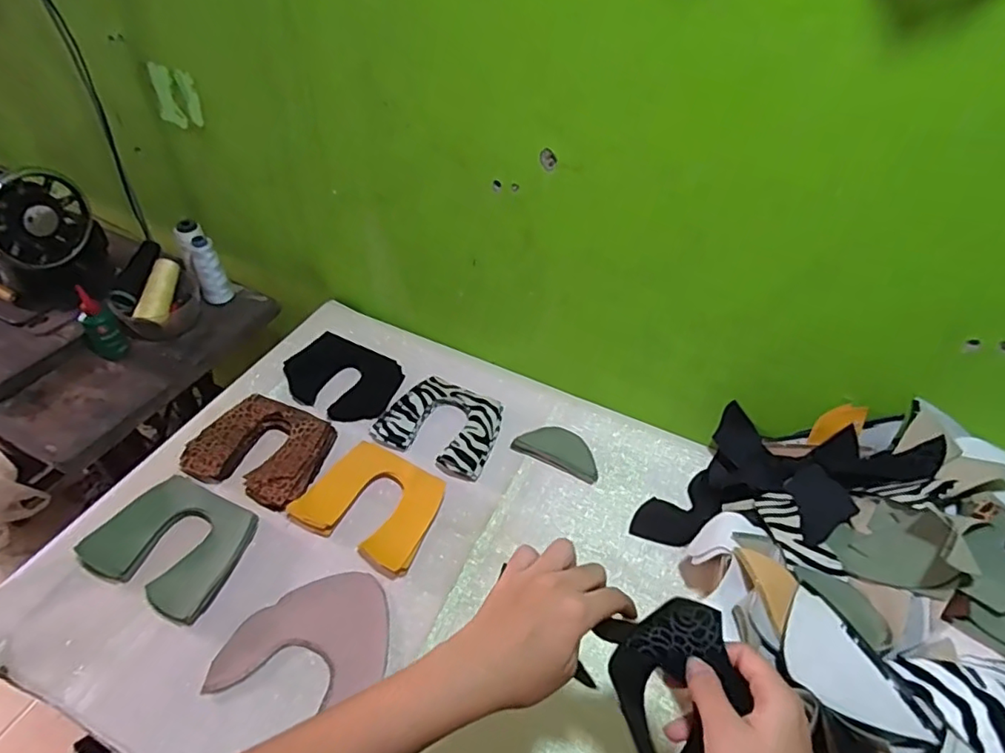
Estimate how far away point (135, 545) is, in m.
0.626
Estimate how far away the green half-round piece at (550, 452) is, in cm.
76.3
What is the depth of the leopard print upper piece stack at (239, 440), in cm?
72.9
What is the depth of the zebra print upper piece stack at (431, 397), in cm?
77.6
